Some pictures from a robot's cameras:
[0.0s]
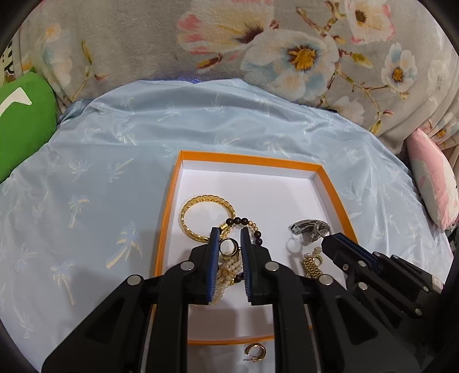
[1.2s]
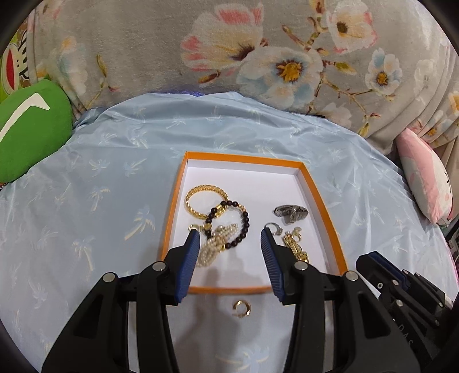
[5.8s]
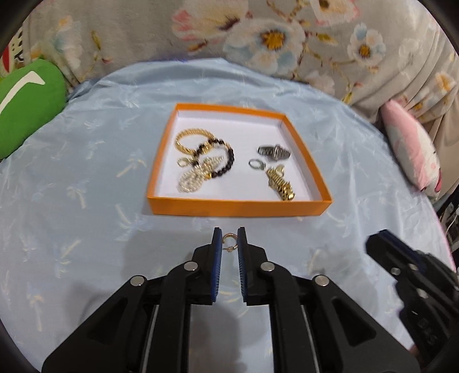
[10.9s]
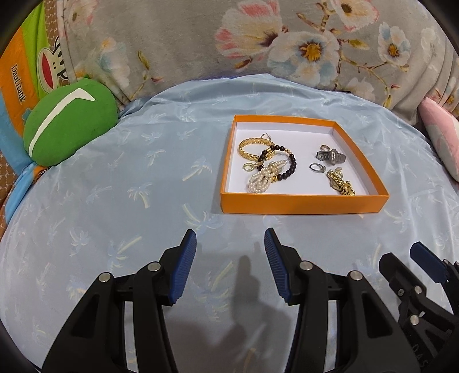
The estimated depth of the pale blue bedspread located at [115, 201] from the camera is 0.209 metres.
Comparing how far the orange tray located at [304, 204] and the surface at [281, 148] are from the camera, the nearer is the orange tray located at [304, 204].
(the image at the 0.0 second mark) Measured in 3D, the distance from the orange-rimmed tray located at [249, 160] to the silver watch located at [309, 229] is 0.118 metres.
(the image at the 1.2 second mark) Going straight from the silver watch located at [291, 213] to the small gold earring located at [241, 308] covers 0.138 metres.
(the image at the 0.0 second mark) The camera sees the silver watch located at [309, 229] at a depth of 0.193 metres.
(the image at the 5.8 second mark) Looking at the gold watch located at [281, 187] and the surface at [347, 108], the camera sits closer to the gold watch located at [281, 187].
